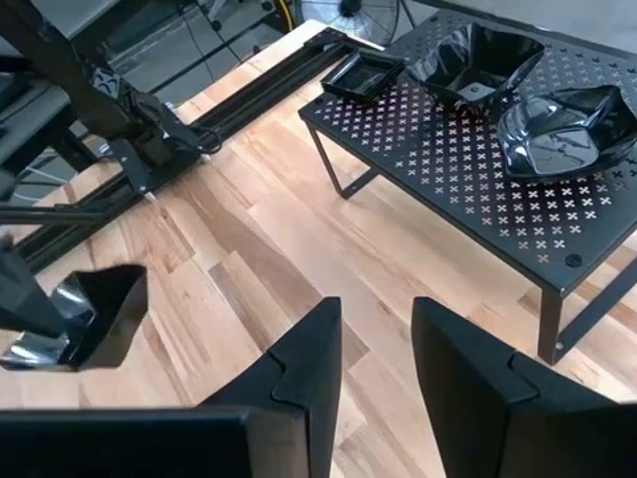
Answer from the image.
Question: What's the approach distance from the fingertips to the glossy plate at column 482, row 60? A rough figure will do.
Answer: 339 mm.

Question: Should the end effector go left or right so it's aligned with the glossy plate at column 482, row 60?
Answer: Right.

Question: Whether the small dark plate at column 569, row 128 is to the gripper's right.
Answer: Yes.

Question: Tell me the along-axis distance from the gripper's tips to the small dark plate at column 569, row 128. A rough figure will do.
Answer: 208 mm.

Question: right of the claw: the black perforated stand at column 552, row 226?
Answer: Yes.

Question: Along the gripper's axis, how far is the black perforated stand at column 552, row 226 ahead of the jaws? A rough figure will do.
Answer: 184 mm.

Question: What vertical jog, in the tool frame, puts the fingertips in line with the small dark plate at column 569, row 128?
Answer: 24 mm up.

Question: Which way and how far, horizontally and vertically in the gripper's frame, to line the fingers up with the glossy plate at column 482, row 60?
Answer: 121 mm right and 71 mm up.

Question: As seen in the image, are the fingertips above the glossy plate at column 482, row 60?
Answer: No.

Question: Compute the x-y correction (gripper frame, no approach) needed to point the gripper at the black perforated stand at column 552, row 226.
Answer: 134 mm right and 40 mm down.

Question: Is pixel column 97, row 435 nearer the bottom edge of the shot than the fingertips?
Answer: Yes.

